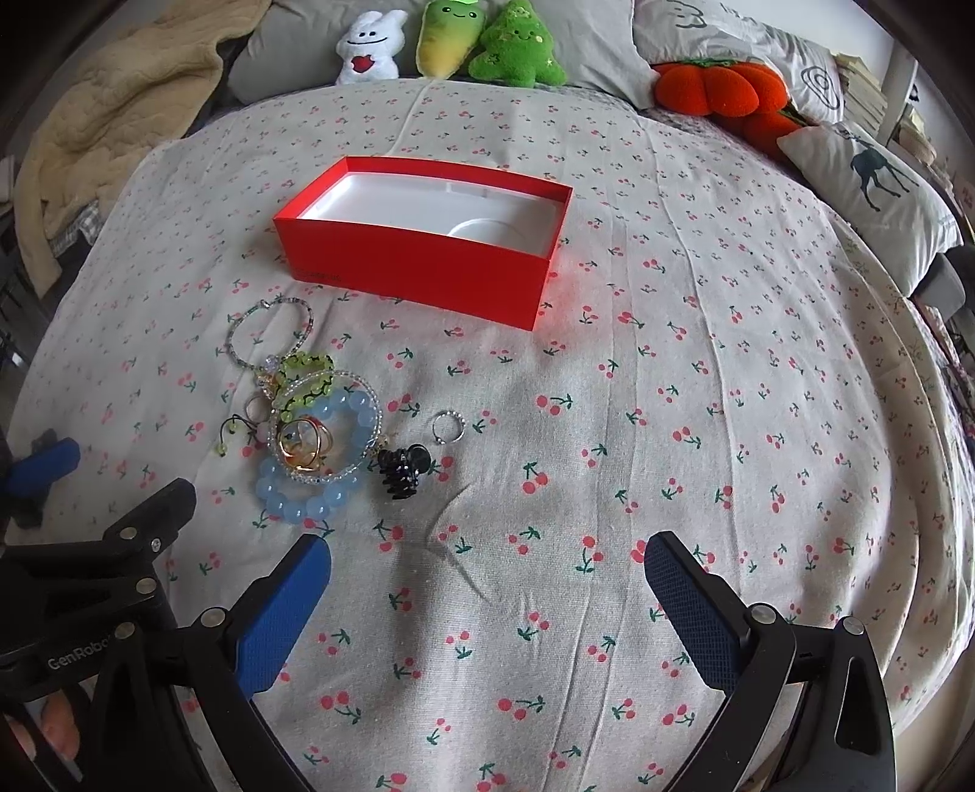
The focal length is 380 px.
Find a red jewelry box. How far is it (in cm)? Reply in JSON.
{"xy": [343, 229], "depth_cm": 18.5}
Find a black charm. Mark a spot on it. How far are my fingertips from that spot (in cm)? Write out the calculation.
Where the fingertips would meet: at (492, 532), depth ≈ 12.9 cm
Black charm: at (401, 466), depth ≈ 16.9 cm
Ahead = object depth − fingertip depth = 16.9 − 12.9 = 4.0 cm
Right of the fingertips ≈ -4.2 cm
Down from the fingertips ≈ -1.9 cm
Distance = √(ahead² + right² + down²) = √(4.0² + (-4.2)² + (-1.9)²) = 6.1 cm
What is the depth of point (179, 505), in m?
0.111
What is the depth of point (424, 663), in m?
0.128
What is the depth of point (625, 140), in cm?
33.7
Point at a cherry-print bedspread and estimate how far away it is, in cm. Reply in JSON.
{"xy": [723, 375], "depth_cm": 21.5}
